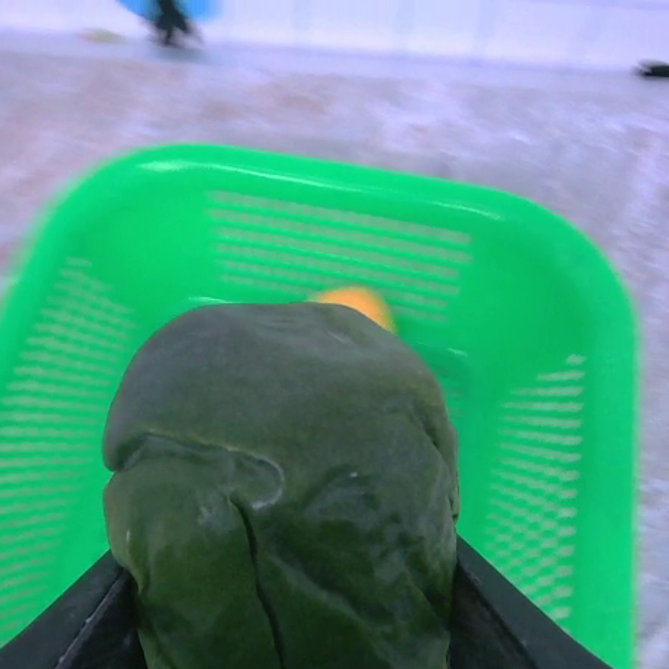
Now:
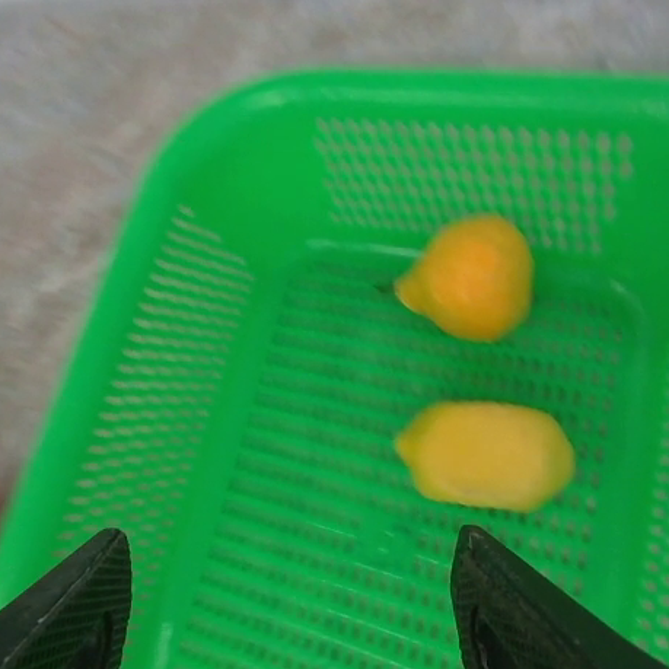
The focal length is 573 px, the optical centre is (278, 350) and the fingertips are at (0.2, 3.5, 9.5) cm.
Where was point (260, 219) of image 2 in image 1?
[147, 274]
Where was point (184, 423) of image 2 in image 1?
[55, 471]
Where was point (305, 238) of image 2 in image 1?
[187, 294]
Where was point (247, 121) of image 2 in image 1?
[143, 185]
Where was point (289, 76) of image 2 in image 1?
[184, 146]
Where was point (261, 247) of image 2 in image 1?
[146, 299]
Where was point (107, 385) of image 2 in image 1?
out of view
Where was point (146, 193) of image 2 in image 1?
[42, 241]
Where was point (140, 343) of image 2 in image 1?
[20, 389]
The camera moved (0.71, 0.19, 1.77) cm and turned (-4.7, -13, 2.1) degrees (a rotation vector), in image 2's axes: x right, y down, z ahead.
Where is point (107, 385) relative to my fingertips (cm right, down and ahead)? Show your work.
Same point in image 1: out of view, so can't triangulate
Estimated depth ≈ 24.2 cm
Right of the camera = (x - centre x) × depth / focal length = (107 - 278) × 24.2 / 573 = -7.2 cm
Down from the camera = (y - centre y) × depth / focal length = (385 - 350) × 24.2 / 573 = 1.5 cm
From the fingertips = (right, down, depth) - fingertips = (-7.2, 1.5, 24.2) - (0.2, 3.5, 9.5) = (-7.4, -2.0, 14.7) cm
Would the fingertips close on that exact spot? no
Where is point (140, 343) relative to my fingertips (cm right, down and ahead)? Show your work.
Same point in image 1: (20, 389)
Lens distortion: small, but the shift is too small to rely on once the turn is undone
Estimated depth ≈ 25.5 cm
Right of the camera = (x - centre x) × depth / focal length = (140 - 278) × 25.5 / 573 = -6.1 cm
Down from the camera = (y - centre y) × depth / focal length = (343 - 350) × 25.5 / 573 = -0.3 cm
From the fingertips = (right, down, depth) - fingertips = (-6.1, -0.3, 25.5) - (0.2, 3.5, 9.5) = (-6.3, -3.8, 16.0) cm
Would the fingertips close on that exact spot? no
